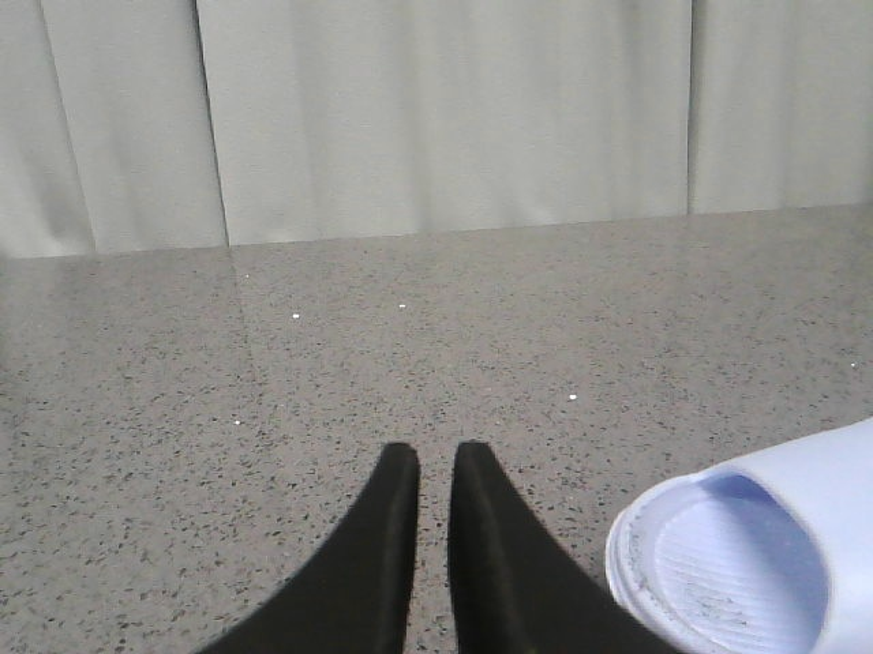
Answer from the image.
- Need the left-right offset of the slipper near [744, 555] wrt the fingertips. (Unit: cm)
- Right by 9.5 cm
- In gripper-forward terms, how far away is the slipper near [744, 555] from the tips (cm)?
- Around 6.8 cm
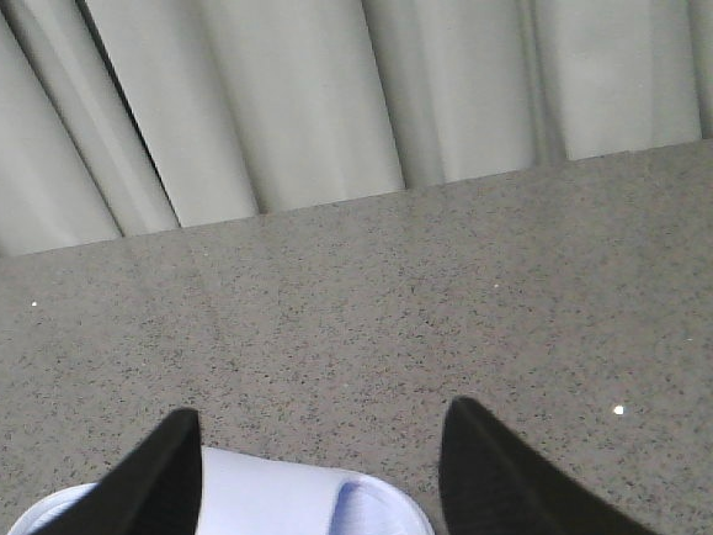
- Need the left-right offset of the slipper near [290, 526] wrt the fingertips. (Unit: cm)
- Left by 1.5 cm
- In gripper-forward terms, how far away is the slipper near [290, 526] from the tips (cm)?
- Around 13.0 cm
